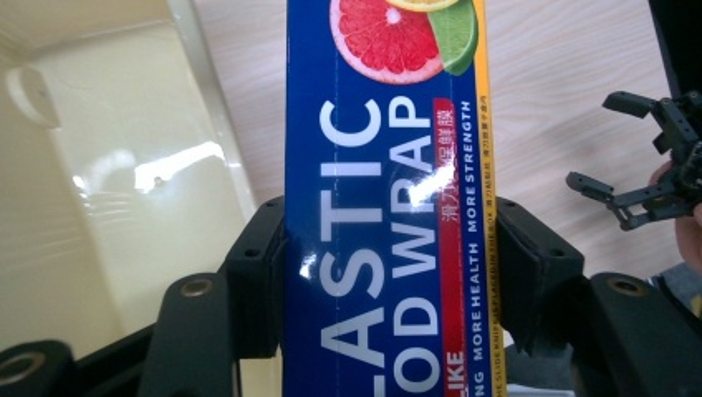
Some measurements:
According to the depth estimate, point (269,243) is 75 mm from the camera.
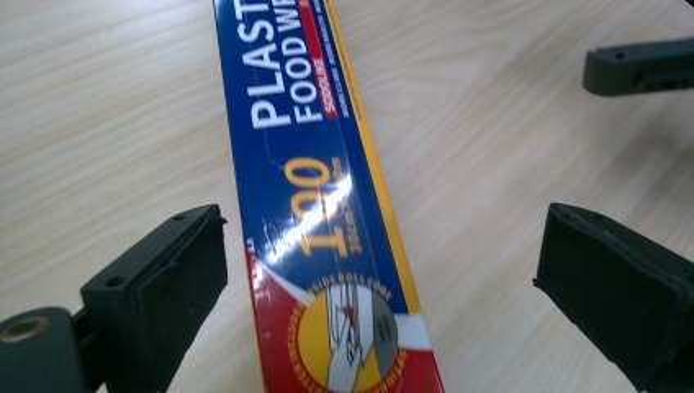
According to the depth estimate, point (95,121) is 173 mm from the camera.
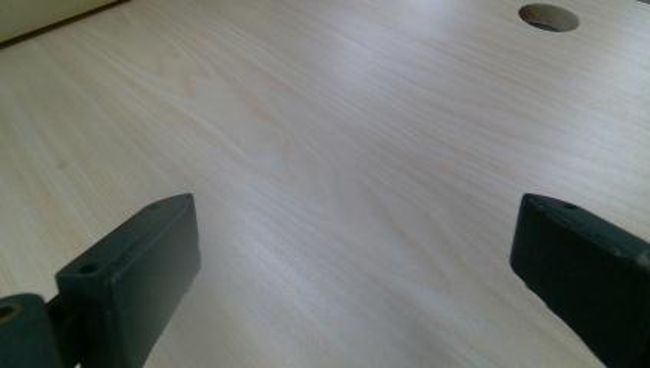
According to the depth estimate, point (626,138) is 202 mm from the camera.
